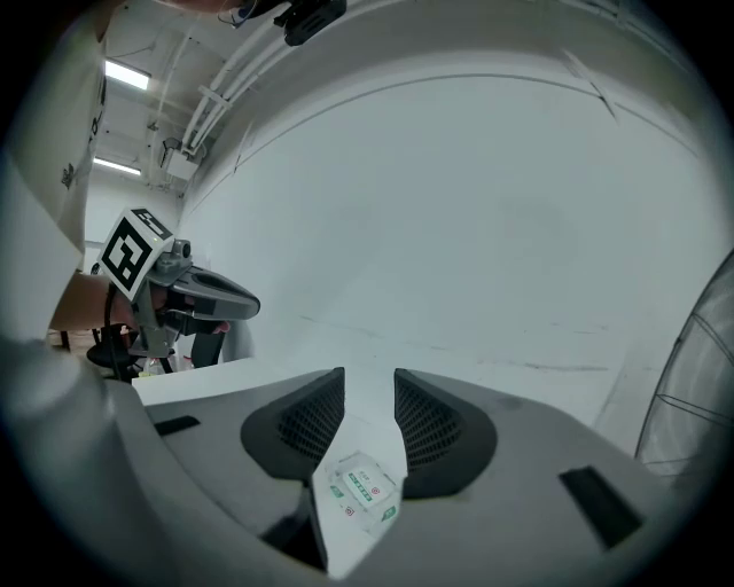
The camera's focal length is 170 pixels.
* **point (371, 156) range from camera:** 570 mm
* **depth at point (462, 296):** 424 mm
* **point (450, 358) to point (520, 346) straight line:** 189 mm
